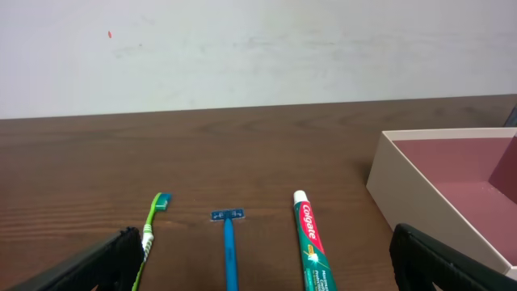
Image up/down needed from the gripper axis for the red-and-teal toothpaste tube at column 318, row 277 = down
hand lateral shift for the handle at column 229, row 227 (centimetres) = left by 3.5
the red-and-teal toothpaste tube at column 318, row 277 lateral position vs fingertips (centimetres) = right by 5.6
axial distance tip to the green toothbrush at column 162, row 198 (centimetres) = 20.9
end effector lateral offset to the green toothbrush at column 162, row 198 (centimetres) = left by 12.9
depth at the handle at column 229, row 227 (centimetres) = 29.5
forward reach from the jaw tips to the red-and-teal toothpaste tube at column 318, row 277 (centimetres) = 9.6
